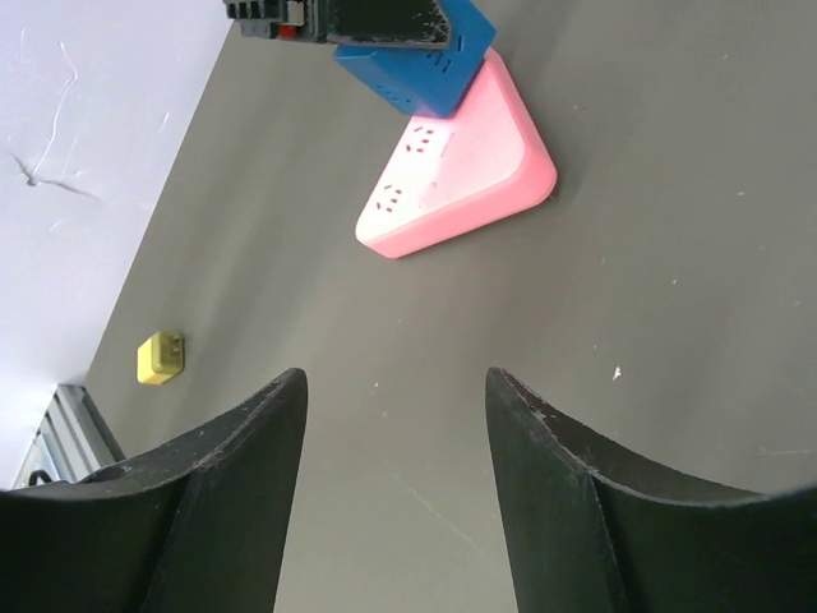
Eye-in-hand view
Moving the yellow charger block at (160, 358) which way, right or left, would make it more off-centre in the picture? Left
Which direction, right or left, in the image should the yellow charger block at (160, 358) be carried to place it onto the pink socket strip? Right
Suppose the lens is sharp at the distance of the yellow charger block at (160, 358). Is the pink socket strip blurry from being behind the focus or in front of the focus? In front of the focus
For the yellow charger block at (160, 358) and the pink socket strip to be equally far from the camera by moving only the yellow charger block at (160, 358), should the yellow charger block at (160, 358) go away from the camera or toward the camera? Toward the camera
